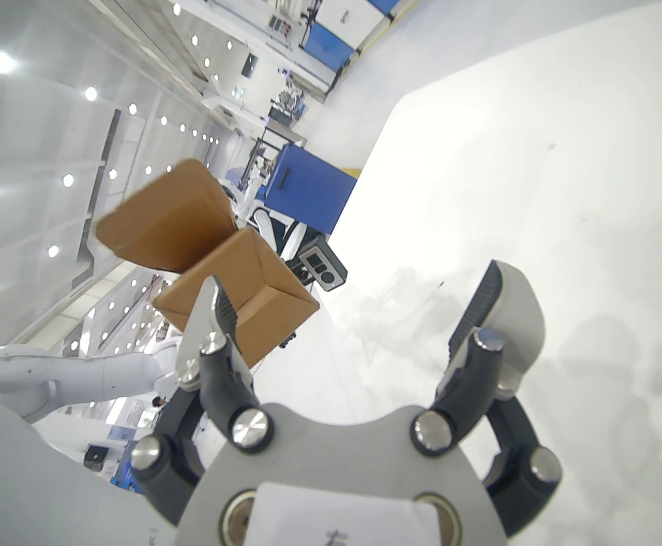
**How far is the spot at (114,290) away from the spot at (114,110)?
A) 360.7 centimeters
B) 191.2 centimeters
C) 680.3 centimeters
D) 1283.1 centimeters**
A

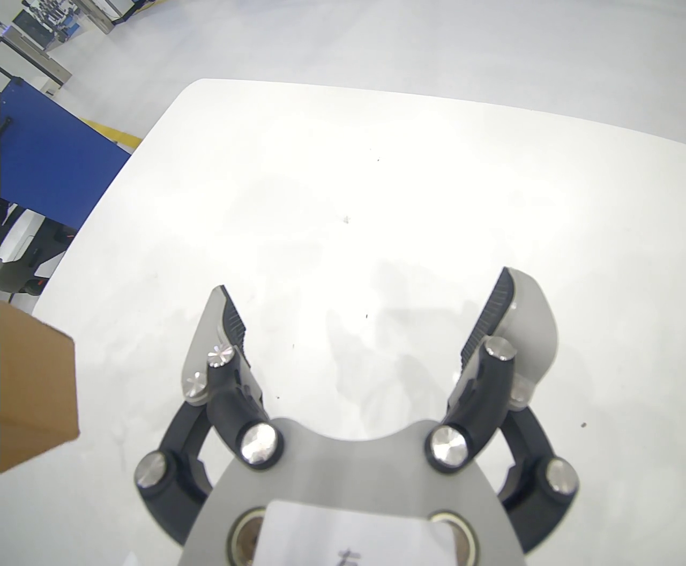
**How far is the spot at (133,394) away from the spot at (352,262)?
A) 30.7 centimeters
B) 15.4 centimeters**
A

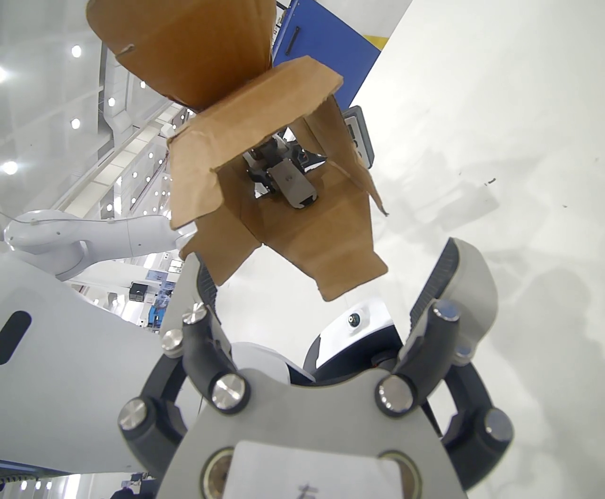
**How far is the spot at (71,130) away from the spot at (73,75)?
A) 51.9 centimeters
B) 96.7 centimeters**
B

